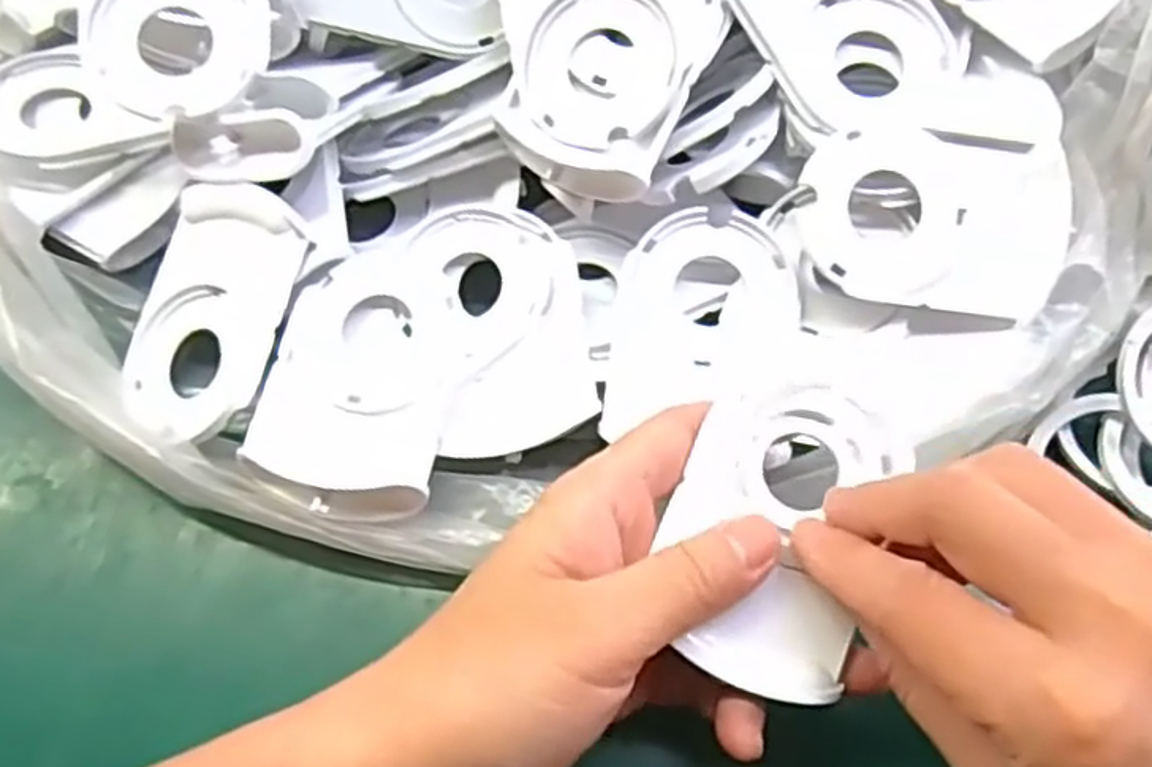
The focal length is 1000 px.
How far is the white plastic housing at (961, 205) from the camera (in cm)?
31.1
